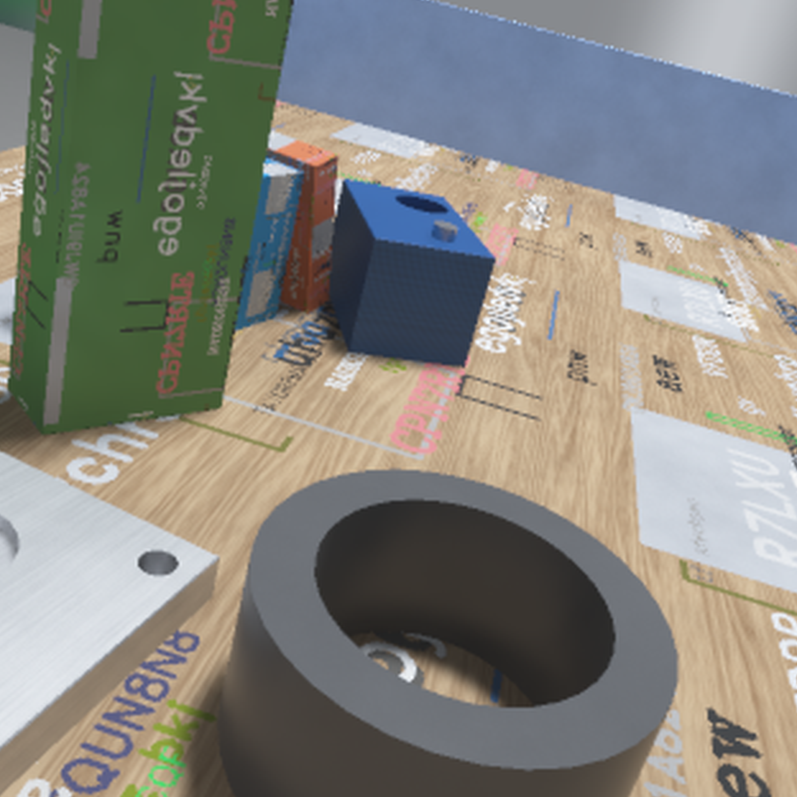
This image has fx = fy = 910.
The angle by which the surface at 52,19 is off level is 90°.
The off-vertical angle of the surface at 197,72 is 0°.
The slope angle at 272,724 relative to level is 90°.
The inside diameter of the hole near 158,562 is 11 mm.
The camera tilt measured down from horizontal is 26°.
